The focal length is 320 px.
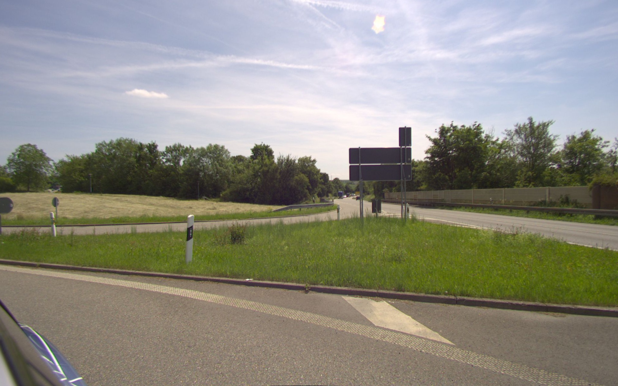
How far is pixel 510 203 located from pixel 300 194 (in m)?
27.9

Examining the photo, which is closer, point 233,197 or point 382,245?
point 382,245

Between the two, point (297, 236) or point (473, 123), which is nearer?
point (297, 236)

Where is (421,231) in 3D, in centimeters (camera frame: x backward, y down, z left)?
(-1106, 131, -404)

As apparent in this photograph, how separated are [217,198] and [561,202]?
4744 cm

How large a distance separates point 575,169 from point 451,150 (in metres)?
12.4

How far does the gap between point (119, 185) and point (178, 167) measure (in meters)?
12.5

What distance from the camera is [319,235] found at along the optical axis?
11.2 m

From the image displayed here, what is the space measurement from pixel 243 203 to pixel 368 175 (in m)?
36.9

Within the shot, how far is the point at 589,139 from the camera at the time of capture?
1317 inches

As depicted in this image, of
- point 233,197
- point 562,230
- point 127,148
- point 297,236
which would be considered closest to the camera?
point 297,236

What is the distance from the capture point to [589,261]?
5799mm

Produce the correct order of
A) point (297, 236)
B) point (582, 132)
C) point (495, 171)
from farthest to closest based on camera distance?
point (495, 171)
point (582, 132)
point (297, 236)

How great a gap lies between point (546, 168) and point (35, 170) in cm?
9210

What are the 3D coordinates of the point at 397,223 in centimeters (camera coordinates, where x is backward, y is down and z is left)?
(-1280, 123, -370)

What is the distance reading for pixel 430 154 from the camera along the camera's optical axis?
141ft

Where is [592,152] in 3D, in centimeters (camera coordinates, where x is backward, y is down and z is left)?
(-3113, -372, -2790)

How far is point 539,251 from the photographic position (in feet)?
22.0

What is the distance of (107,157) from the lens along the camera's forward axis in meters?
68.9

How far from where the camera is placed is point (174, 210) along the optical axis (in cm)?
3258

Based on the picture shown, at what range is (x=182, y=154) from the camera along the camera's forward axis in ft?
205

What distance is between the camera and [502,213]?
1033 inches

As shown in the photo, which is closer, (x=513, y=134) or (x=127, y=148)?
(x=513, y=134)
